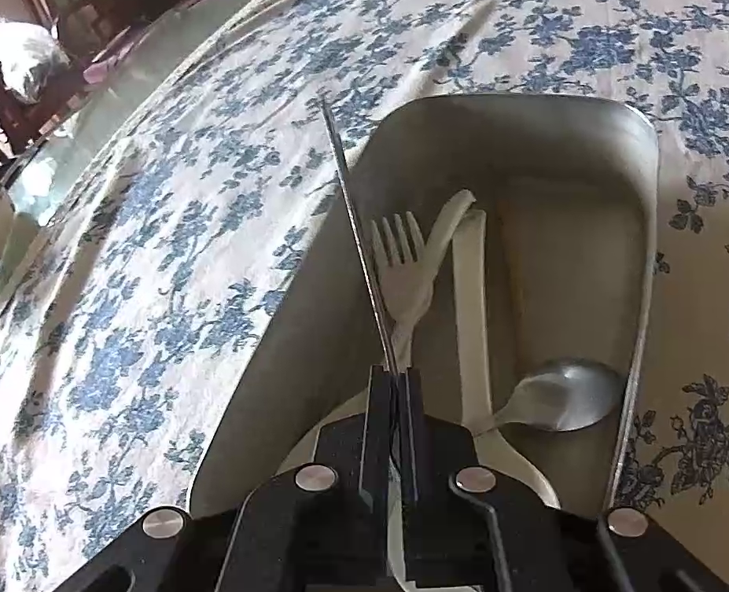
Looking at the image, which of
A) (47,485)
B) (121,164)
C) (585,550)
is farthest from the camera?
(121,164)

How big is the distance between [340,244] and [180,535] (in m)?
0.14

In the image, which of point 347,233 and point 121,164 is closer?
point 347,233

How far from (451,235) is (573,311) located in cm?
6.1

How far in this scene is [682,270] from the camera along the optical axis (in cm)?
17.3

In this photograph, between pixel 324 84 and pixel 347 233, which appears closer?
pixel 347 233

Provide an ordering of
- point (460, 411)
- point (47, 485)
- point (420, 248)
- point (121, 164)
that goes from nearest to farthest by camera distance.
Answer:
point (460, 411)
point (420, 248)
point (47, 485)
point (121, 164)

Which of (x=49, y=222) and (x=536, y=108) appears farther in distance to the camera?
(x=49, y=222)

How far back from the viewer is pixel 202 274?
0.931 ft

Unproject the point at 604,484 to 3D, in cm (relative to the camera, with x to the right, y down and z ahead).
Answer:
(8.1, 6.6, 14.3)

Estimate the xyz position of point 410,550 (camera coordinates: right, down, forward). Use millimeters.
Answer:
(7, 40, 69)

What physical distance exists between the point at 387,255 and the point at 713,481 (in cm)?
15.7

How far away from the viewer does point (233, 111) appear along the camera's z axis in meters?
0.39

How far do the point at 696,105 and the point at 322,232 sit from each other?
22.3 cm

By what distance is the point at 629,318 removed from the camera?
173 mm

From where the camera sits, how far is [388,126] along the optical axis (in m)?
0.21

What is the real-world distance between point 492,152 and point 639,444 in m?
0.14

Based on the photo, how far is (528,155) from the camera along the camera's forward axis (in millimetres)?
209

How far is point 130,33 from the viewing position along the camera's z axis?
4.113ft

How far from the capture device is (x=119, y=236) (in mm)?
354

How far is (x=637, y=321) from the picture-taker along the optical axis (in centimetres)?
17.0

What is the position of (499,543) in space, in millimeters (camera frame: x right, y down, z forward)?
(20, 38, 64)

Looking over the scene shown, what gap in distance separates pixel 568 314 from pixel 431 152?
98 millimetres
